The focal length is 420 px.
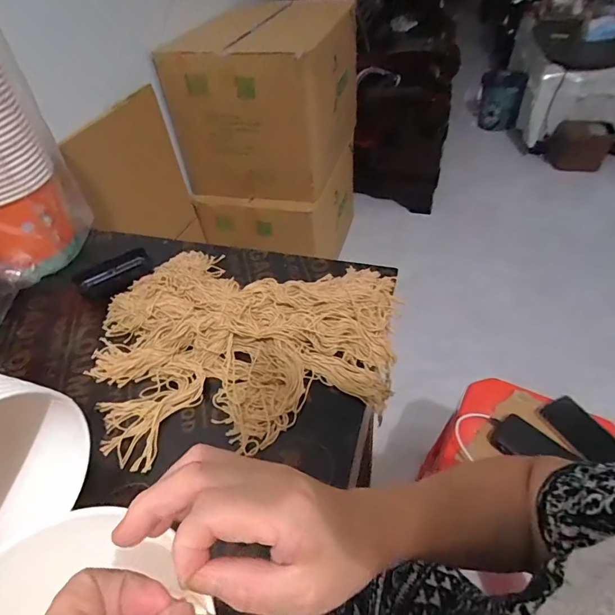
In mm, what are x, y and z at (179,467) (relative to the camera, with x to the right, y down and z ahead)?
(-72, 90, 237)

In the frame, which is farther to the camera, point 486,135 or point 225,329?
point 486,135

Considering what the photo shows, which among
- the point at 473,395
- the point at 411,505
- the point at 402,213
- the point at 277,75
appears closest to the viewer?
the point at 411,505

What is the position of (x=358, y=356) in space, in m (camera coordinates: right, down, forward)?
(0.059, 0.056, 0.485)

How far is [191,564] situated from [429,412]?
119.3cm

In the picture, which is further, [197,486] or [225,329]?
[225,329]

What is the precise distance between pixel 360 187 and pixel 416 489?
207.6cm

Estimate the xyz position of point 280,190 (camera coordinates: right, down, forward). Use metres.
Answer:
(-0.094, -0.412, 1.483)

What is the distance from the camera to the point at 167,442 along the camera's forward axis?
0.43 metres

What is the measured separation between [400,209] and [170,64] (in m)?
1.25

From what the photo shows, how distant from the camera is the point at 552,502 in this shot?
0.31m

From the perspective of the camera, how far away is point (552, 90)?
6.719 feet

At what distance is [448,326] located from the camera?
1.76m

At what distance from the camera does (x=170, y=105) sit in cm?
127.5

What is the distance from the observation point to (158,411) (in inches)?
17.99

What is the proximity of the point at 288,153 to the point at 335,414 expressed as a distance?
3.677 feet

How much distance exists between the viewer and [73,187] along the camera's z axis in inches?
26.72

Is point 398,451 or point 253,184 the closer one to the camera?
point 398,451

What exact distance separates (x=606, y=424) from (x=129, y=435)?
802 millimetres

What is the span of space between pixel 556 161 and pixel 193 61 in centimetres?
186.7

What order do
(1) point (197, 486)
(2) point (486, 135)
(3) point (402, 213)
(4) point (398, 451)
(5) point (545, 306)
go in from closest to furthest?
(1) point (197, 486), (4) point (398, 451), (5) point (545, 306), (3) point (402, 213), (2) point (486, 135)

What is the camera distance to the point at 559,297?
5.607 feet

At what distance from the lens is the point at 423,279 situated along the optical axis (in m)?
1.79
